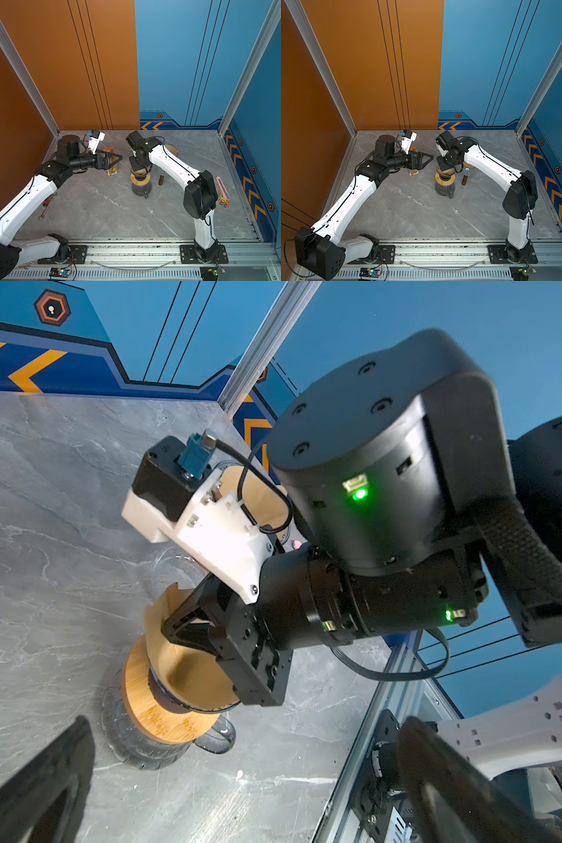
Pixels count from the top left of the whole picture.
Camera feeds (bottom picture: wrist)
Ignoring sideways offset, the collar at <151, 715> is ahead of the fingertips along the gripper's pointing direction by twelve centimetres.
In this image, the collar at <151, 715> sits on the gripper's left.
